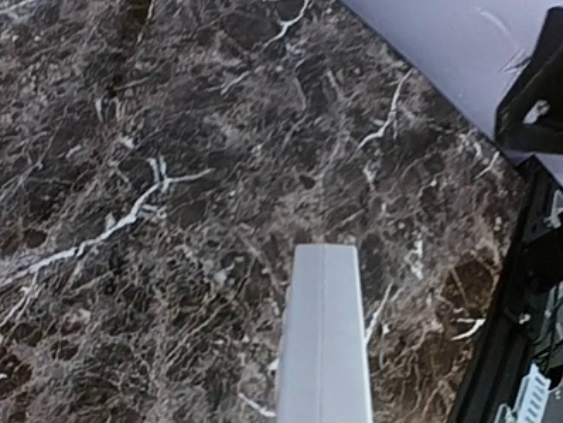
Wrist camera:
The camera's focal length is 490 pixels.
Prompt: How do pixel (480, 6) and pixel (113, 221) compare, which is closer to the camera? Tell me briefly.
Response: Pixel (113, 221) is nearer.

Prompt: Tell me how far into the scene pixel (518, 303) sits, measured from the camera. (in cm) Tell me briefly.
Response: 50.4 cm from the camera.

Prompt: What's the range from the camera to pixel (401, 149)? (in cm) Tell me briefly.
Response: 53.9 cm or so.

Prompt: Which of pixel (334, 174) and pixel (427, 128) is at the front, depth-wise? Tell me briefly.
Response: Pixel (334, 174) is in front.

